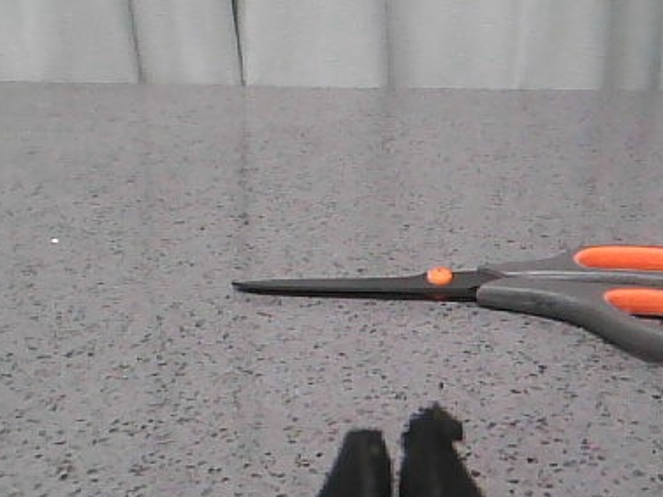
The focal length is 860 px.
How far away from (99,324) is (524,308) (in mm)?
158

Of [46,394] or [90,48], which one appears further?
[90,48]

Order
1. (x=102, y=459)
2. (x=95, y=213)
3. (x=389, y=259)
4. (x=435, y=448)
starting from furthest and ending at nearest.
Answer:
(x=95, y=213)
(x=389, y=259)
(x=102, y=459)
(x=435, y=448)

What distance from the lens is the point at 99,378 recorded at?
293mm

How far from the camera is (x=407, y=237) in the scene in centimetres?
39.1

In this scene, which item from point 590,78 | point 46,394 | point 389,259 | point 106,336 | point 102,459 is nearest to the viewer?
point 102,459

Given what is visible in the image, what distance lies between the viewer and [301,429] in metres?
0.264

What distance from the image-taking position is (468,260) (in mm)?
370

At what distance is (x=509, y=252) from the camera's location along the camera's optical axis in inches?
14.86

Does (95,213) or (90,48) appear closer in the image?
(95,213)

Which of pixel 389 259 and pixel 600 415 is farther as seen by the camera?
pixel 389 259

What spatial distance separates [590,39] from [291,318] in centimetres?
38.9

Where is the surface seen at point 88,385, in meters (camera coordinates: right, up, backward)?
(-0.078, -0.044, -0.290)

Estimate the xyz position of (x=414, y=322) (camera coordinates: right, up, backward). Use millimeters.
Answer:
(31, -28, -323)

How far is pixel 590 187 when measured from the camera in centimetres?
44.8

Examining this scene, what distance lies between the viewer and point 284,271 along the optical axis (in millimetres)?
364

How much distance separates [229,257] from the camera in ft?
1.235

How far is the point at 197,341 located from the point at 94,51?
1.235 ft

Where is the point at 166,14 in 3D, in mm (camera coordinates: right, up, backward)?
(-115, 163, -617)

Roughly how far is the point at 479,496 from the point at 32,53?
23.82 inches

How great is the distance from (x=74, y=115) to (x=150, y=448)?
35.9 cm

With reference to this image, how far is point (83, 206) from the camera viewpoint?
430mm

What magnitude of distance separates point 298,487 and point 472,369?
8.1cm
